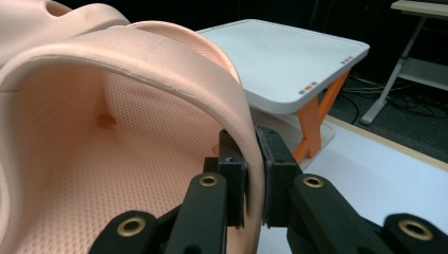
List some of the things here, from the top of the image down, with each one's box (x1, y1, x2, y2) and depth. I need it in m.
white desk: [199, 19, 369, 163], 0.255 m
white desk: [258, 116, 448, 254], 0.367 m

